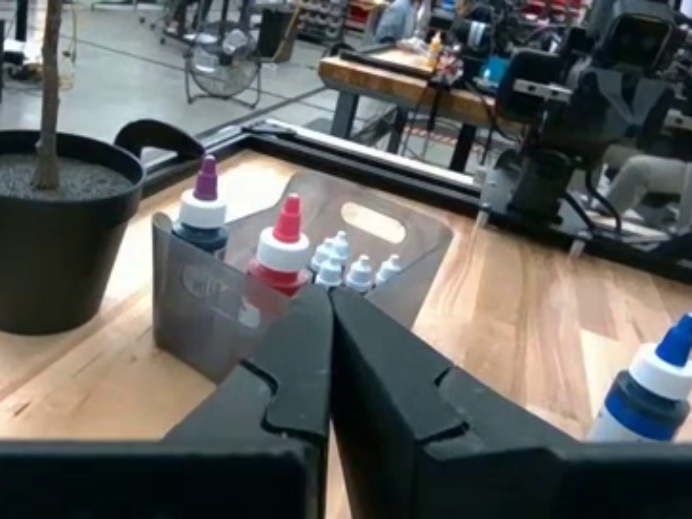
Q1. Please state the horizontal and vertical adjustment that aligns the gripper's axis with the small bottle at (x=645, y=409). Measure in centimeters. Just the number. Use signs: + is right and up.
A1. [+16.9, -13.8]

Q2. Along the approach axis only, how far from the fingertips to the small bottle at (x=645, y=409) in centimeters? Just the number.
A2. 15.3

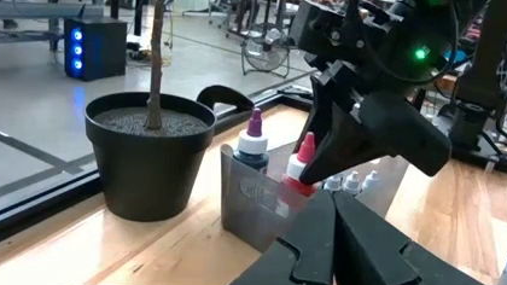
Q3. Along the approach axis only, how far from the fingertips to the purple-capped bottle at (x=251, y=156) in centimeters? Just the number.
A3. 23.9

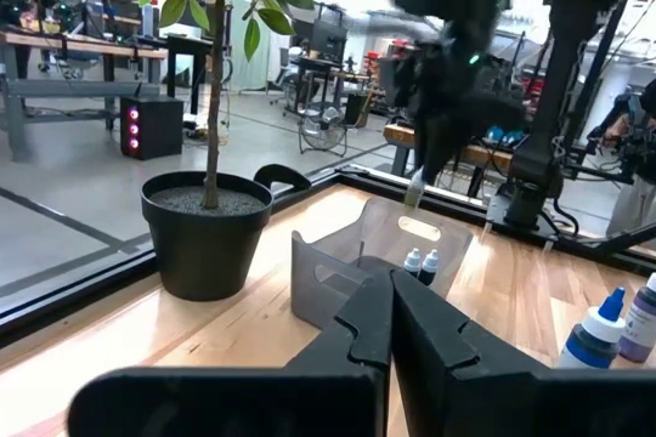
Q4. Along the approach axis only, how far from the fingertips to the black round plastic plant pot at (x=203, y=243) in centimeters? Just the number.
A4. 21.8

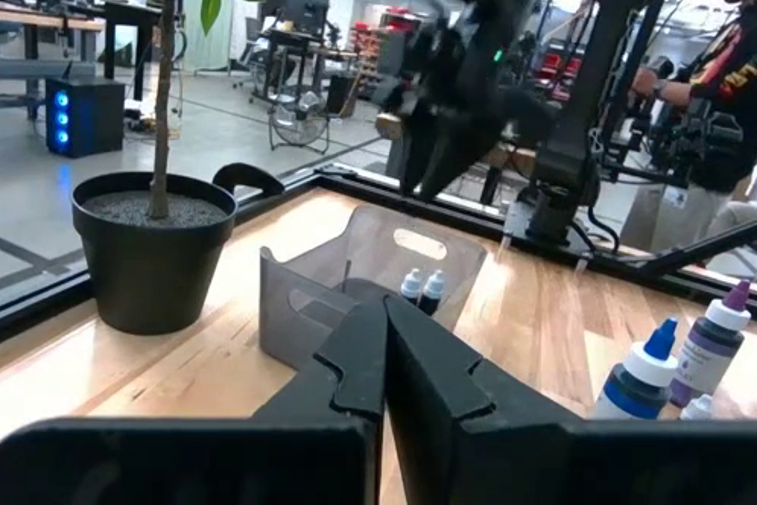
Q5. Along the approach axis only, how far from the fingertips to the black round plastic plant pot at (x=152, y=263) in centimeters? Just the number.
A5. 21.9

